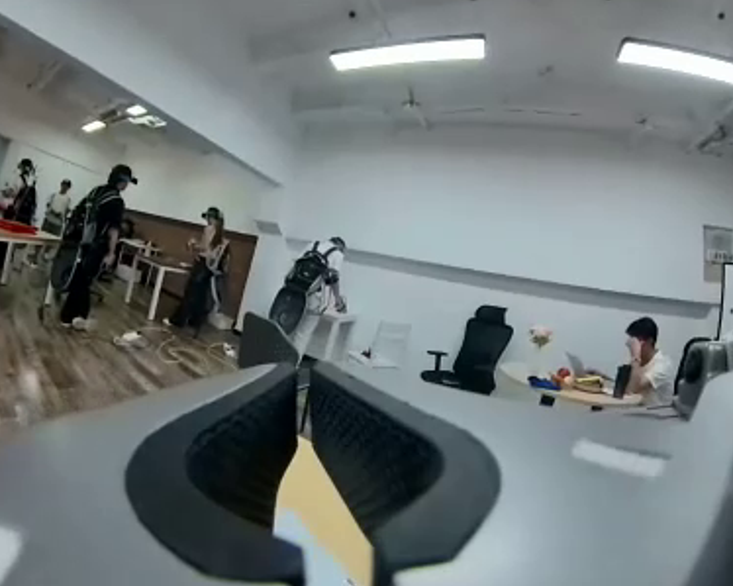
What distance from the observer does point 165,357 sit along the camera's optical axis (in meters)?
2.524

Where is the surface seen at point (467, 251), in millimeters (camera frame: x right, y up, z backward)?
(1138, 431, -3296)

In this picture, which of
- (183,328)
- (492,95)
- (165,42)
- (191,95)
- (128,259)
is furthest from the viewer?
(128,259)

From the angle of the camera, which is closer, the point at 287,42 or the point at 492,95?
the point at 287,42

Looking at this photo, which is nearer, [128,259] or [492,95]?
[492,95]

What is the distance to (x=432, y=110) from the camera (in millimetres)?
3083

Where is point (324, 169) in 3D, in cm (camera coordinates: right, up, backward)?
(-55.1, 168.4, -376.6)

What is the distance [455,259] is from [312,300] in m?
1.644

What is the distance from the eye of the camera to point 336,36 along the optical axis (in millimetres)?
2322

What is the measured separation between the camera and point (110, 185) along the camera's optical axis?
6.636 ft

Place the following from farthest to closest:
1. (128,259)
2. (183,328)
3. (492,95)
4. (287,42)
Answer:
(128,259), (183,328), (492,95), (287,42)

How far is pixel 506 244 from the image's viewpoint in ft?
10.432

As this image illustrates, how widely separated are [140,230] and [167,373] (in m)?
4.835

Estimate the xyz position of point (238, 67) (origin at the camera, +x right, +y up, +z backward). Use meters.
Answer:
(-1.369, 2.468, -2.431)

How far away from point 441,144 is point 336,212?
160.6 centimetres

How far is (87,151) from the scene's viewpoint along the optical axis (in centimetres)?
413.5

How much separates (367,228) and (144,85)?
2857mm

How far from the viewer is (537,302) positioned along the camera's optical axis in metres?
3.138

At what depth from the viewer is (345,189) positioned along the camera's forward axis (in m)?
3.678

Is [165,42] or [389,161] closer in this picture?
[165,42]

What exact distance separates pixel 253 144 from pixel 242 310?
2386 mm

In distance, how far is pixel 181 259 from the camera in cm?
480.3

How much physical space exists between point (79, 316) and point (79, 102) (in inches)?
208.03
